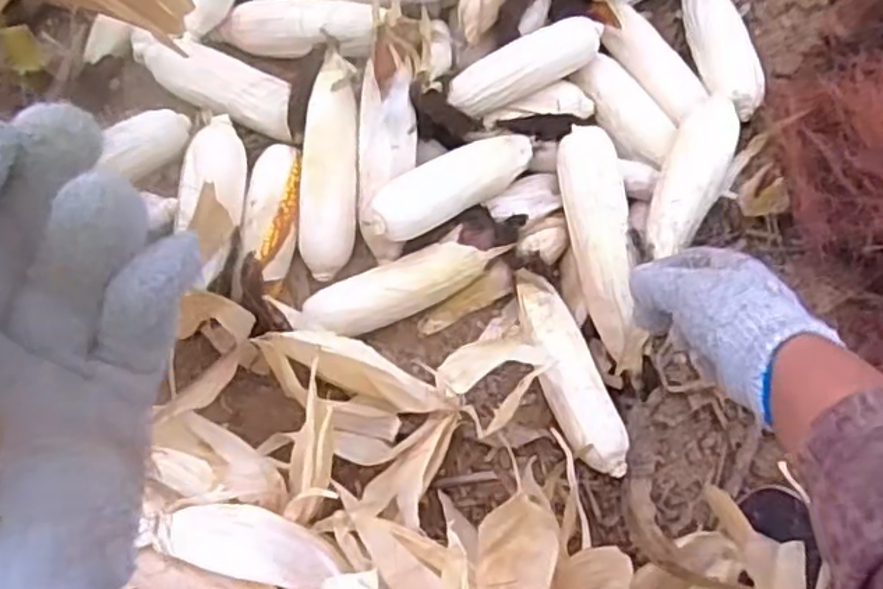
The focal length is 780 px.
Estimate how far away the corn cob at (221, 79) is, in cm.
81.6
